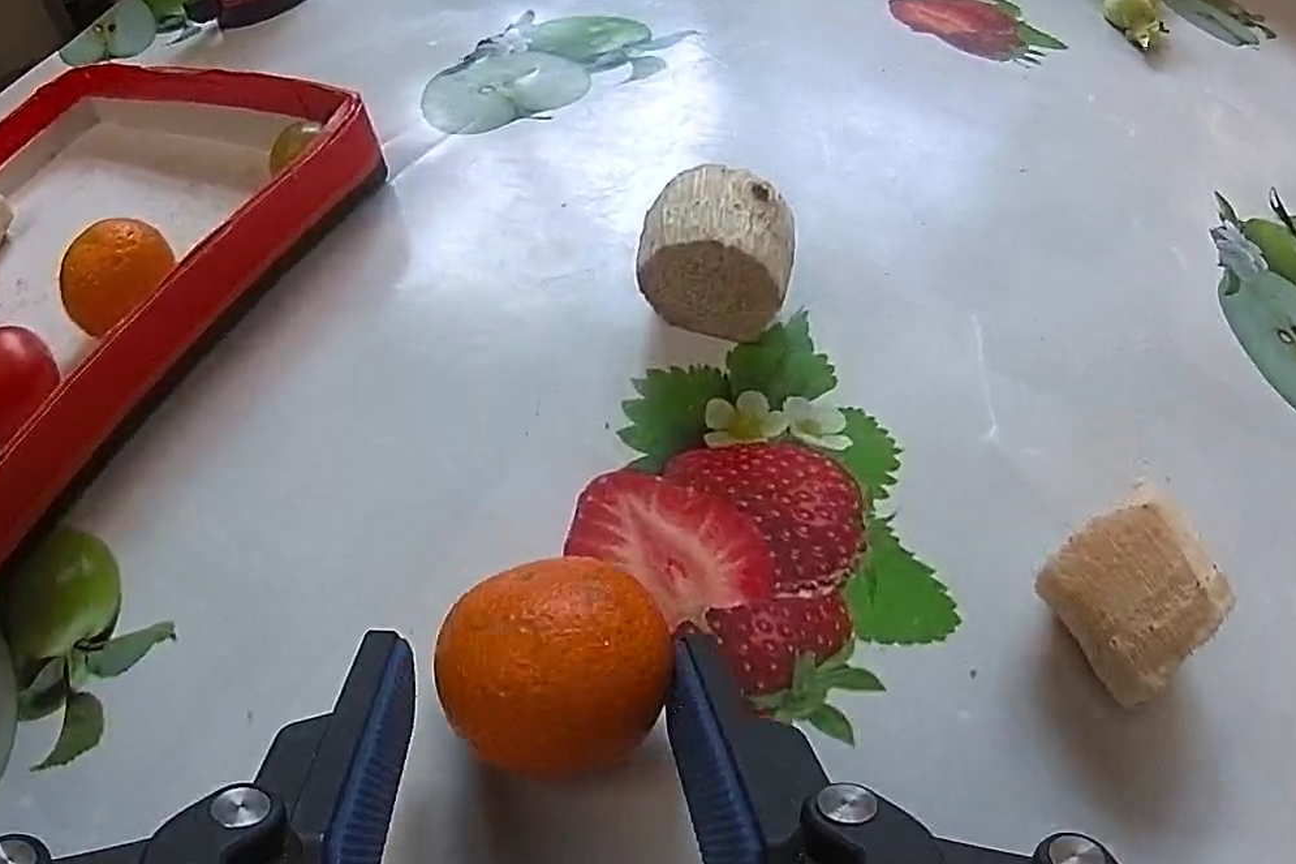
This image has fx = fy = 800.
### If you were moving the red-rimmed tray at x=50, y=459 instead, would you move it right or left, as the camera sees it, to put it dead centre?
right

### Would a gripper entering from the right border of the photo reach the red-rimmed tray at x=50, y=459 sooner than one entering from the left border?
no

